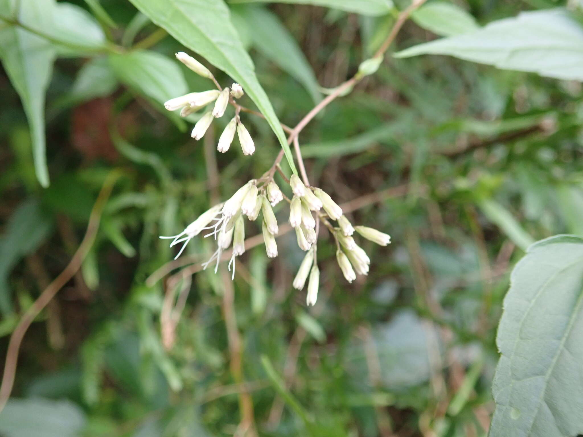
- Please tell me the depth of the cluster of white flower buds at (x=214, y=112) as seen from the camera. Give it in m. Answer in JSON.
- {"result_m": 0.087}
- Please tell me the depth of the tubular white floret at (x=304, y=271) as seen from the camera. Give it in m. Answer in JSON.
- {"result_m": 0.100}
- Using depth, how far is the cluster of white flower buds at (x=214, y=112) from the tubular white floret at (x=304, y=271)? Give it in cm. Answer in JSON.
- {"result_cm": 2.9}
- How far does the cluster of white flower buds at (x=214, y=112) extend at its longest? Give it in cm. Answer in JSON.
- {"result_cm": 1.8}
